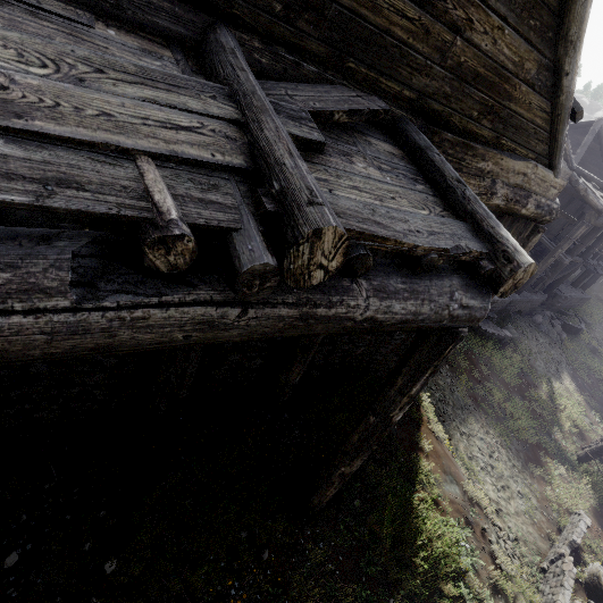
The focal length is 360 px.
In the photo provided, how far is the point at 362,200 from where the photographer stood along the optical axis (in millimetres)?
2812

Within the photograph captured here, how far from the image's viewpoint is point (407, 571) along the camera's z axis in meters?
5.61

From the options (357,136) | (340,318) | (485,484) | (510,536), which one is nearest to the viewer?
(340,318)

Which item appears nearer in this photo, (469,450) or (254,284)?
(254,284)

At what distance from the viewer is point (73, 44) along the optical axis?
222cm

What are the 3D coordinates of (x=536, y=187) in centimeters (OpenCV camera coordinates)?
(412, -198, 651)

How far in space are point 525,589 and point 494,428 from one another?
297 inches

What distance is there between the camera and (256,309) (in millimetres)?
2076

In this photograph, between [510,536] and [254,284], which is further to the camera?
[510,536]

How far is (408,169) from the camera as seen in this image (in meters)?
3.79

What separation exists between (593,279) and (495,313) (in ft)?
45.0

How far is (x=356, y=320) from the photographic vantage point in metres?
2.59

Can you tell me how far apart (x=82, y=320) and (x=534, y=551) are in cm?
1337

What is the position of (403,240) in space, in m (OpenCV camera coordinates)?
(0.73, -0.43, 2.62)

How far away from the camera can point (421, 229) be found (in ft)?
9.53

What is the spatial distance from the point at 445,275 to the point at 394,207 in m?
0.74

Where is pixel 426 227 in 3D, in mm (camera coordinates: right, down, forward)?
(1006, -591, 2971)

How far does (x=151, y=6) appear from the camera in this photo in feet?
9.01

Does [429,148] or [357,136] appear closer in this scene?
[357,136]

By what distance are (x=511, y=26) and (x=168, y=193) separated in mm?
4470

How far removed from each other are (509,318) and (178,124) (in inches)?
864

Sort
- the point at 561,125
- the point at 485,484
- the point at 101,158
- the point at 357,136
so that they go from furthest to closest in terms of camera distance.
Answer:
the point at 485,484, the point at 561,125, the point at 357,136, the point at 101,158

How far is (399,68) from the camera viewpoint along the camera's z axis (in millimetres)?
3995
